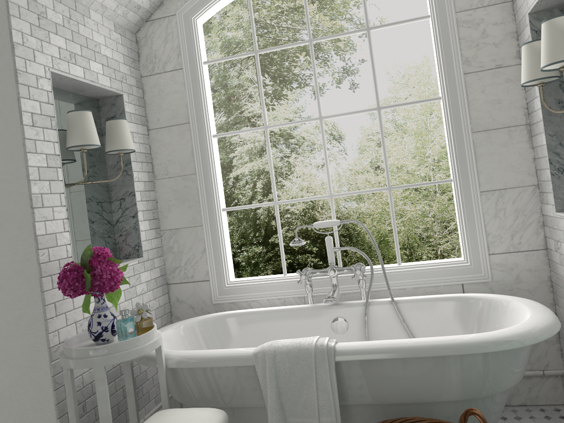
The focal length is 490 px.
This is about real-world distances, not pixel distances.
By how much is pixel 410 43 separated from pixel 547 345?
6097mm

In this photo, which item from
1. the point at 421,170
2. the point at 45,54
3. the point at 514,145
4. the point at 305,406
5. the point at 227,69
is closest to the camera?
the point at 305,406

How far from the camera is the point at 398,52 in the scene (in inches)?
316

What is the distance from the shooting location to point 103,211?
125 inches

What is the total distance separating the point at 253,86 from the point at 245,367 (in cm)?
692

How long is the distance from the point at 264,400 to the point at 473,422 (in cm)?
93

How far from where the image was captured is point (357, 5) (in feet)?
26.8

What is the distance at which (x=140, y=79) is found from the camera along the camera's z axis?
11.5 feet

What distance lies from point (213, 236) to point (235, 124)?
5539 mm

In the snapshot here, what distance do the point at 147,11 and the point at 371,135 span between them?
5.32 m

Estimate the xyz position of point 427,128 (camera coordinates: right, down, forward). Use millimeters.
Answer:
(2361, -1023, 7937)

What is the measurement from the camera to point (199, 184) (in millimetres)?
3414

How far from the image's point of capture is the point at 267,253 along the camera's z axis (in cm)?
861

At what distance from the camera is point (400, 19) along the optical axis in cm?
801

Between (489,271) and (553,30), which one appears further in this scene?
(489,271)

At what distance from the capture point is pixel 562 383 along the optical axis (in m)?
2.89

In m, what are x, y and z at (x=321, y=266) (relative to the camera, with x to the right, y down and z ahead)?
(0.68, 1.29, 8.38)

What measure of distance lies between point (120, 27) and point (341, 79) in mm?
5426

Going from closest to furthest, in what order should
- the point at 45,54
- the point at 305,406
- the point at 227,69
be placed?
the point at 305,406 < the point at 45,54 < the point at 227,69

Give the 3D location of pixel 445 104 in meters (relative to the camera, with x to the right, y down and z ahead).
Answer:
(1.01, -0.53, 3.02)

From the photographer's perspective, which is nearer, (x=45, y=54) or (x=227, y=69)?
(x=45, y=54)

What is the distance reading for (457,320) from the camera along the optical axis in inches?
107

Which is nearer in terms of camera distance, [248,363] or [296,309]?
[248,363]
